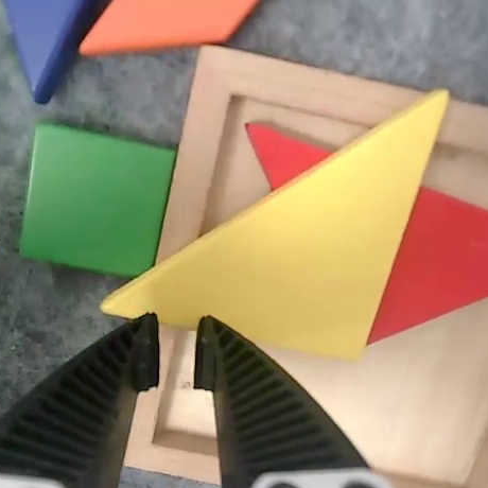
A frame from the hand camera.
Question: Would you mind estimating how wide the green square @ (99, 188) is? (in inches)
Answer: The real-world width of the green square @ (99, 188) is close to 1.4 inches.

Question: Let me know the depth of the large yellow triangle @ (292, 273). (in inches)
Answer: The camera depth at the large yellow triangle @ (292, 273) is 4.8 inches.

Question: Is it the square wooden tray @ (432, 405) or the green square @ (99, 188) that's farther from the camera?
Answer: As for the square wooden tray @ (432, 405) and the green square @ (99, 188), the farther away is the square wooden tray.

